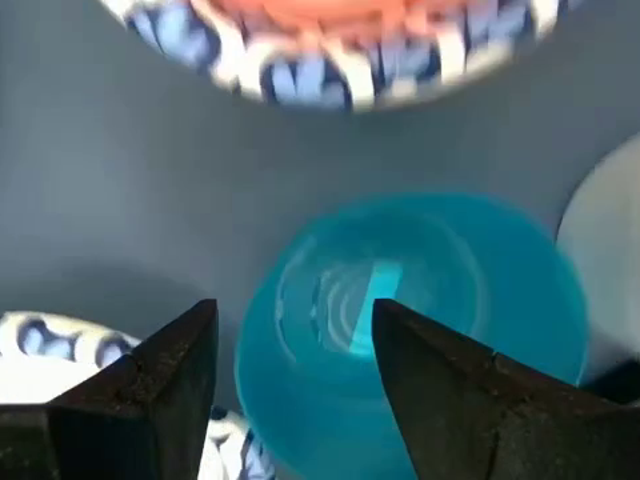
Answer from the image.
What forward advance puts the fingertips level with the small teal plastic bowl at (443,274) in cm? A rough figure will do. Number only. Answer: 7
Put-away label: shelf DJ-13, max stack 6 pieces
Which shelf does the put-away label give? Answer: The label gives shelf DJ-13.
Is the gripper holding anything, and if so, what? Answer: The gripper doesn't appear to be holding anything, as its jaws are open.
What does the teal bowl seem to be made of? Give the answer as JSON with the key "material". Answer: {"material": "plastic"}
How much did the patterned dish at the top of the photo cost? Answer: The photo can't show what the dish cost, so I can't tell.
